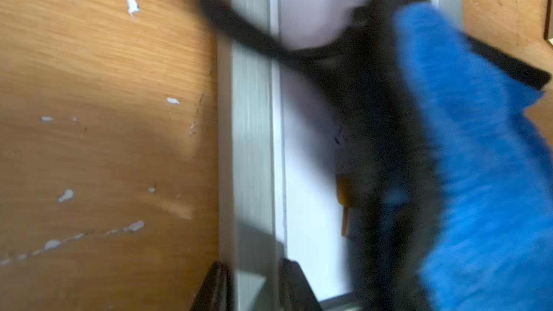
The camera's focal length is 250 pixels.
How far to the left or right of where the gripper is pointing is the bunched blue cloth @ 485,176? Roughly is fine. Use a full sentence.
The lateral shift required before the jaws line up with the bunched blue cloth @ 485,176 is 9 centimeters to the right.

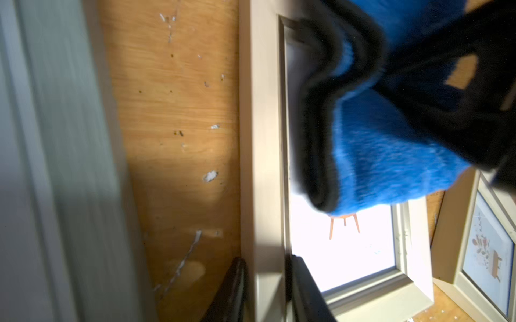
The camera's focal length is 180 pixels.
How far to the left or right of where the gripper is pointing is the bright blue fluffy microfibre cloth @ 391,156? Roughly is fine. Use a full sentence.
The lateral shift required before the jaws line up with the bright blue fluffy microfibre cloth @ 391,156 is 7 centimeters to the right.

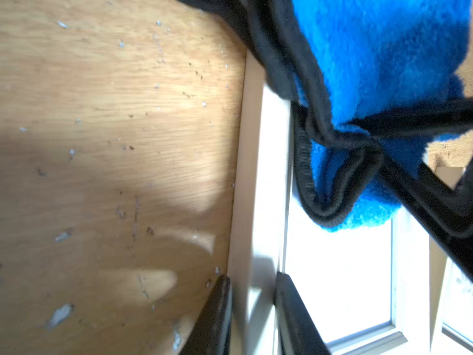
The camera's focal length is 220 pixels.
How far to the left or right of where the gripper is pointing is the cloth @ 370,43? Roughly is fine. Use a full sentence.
The lateral shift required before the jaws line up with the cloth @ 370,43 is 5 centimeters to the right.

